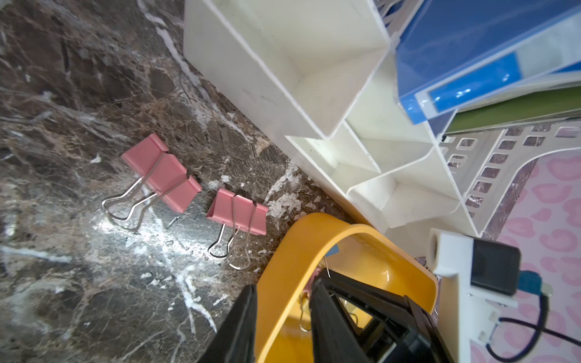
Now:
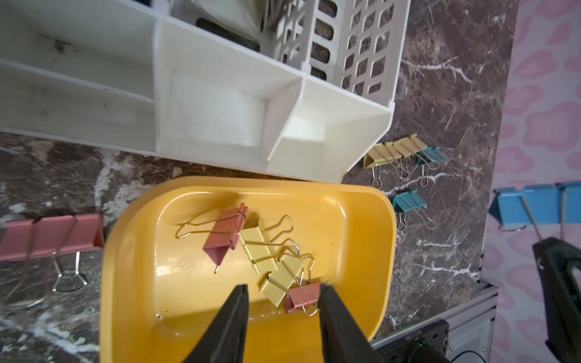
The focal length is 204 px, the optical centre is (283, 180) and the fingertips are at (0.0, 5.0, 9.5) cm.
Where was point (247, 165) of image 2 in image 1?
[375, 223]
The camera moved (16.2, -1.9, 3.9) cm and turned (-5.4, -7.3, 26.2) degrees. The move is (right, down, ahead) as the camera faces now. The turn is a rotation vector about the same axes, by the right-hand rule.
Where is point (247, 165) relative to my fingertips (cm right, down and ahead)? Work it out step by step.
Match in image 1: (375, 223)
Lens distortion: small
Corrected for the turn = (375, 223) rotated by (5.4, 7.3, -26.2) degrees = (413, 152)
Parallax in x = 413 − 247 = 166 px
Pixels from centre = 413 − 283 = 130 px
Depth = (focal length × move right − pixels from centre × move ahead) / parallax = (204 × 16.2 − 130 × 3.9) / 166 = (3304.8 − 507) / 166 = 2797.8 / 166 = 16.9 cm
Right of the camera = (x − centre x) × depth / focal length = (247 − 283) × 16.9 / 204 = -3.0 cm
Down from the camera = (y − centre y) × depth / focal length = (165 − 180) × 16.9 / 204 = -1.2 cm
Offset = (right, down, depth) − fingertips = (-3.0, -1.2, 16.9) − (0.0, 5.0, 9.5) = (-3.0, -6.2, 7.4) cm
If I closed now, would that point be between the fingertips? no
